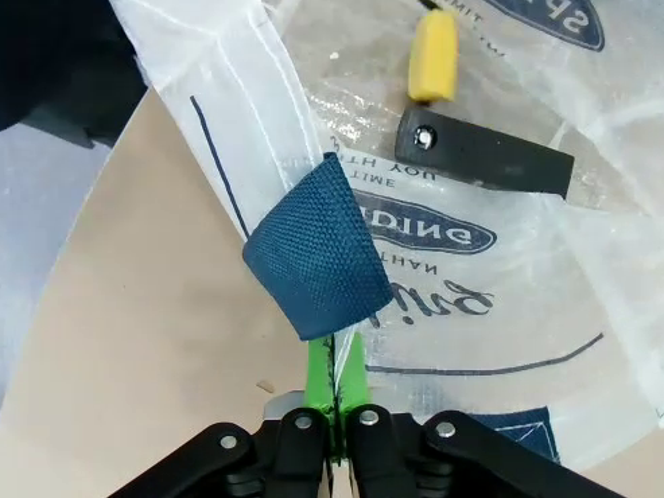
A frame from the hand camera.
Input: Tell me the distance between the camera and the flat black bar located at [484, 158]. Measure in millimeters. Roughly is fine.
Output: 295 millimeters, roughly.
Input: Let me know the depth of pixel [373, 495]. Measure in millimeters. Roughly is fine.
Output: About 87 millimeters from the camera.
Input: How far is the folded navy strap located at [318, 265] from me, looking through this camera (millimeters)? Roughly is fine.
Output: 128 millimeters from the camera.
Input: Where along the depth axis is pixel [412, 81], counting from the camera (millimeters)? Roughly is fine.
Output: 304 millimeters.
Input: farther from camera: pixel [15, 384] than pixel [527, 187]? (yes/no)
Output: yes
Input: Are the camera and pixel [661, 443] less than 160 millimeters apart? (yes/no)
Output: no
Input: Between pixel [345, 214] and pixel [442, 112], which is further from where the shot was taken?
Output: Pixel [442, 112], I'd say.
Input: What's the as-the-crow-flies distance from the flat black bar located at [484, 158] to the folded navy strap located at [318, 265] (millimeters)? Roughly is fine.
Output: I get 204 millimeters.
